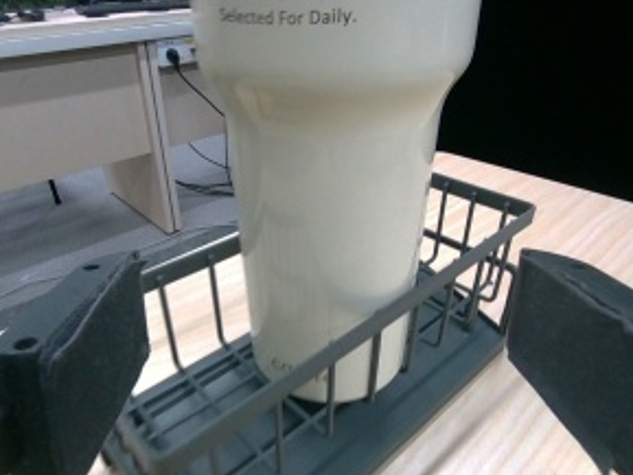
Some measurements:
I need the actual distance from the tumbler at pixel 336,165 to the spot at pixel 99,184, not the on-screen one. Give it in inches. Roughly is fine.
Approx. 90 in
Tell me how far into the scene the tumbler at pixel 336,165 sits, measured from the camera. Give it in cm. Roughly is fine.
Approx. 16 cm
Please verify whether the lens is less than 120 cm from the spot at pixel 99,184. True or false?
False
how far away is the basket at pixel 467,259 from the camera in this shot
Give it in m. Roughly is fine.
Approx. 0.22 m
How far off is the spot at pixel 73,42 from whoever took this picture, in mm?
Approx. 1229 mm
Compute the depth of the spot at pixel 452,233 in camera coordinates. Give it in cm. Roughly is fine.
Approx. 48 cm
